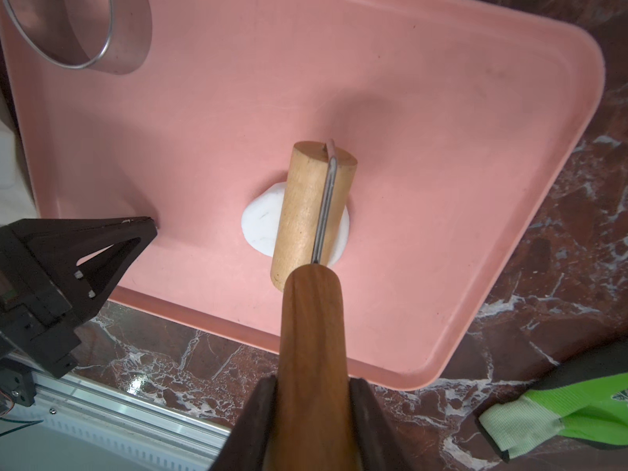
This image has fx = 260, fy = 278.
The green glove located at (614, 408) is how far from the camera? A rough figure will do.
Roughly 0.22 m
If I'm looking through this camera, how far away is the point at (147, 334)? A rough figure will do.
Roughly 0.29 m
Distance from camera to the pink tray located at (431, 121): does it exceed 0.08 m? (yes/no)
Yes
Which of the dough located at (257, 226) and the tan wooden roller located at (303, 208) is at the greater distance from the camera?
The dough
